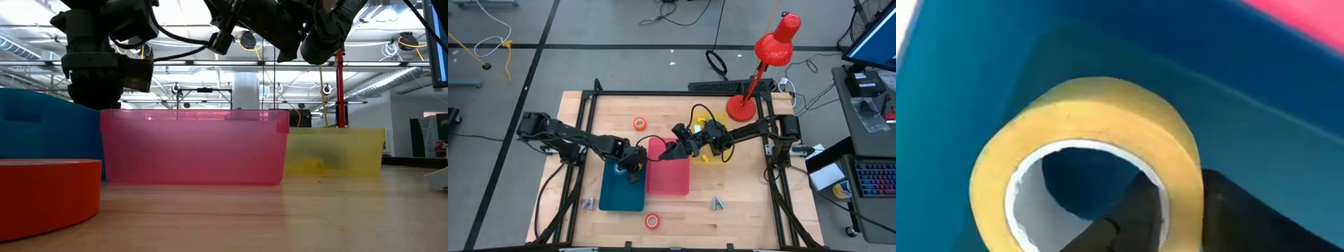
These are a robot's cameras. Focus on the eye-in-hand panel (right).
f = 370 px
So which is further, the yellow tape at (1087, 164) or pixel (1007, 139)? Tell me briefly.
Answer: The yellow tape at (1087, 164) is farther.
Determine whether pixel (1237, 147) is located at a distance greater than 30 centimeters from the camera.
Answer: no
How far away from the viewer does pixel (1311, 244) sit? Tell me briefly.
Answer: The depth is 6.2 centimeters.
